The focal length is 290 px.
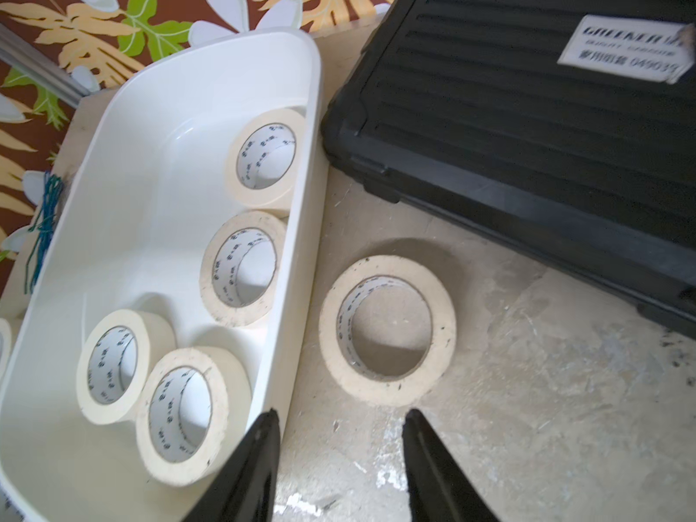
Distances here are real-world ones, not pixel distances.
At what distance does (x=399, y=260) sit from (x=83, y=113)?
74.5 cm

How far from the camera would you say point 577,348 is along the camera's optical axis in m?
0.230

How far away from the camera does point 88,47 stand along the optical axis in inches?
21.01

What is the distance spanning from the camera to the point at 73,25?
49.5 cm

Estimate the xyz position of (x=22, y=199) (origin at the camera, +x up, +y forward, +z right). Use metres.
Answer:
(0.117, 0.569, -0.664)

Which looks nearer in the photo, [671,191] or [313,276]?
[671,191]

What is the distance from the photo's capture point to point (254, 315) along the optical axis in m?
0.282

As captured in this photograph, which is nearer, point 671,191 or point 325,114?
point 671,191

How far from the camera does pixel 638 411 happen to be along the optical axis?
211 millimetres

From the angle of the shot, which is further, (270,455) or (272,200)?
(272,200)

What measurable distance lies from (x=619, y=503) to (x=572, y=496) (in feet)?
0.085

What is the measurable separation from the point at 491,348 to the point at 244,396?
0.234 m

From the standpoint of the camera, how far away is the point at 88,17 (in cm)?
47.8

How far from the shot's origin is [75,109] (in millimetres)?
647

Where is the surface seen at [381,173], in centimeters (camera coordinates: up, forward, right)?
(6.9, 24.9, 2.8)

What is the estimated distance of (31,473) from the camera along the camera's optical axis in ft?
0.894

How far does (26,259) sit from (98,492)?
1.555ft
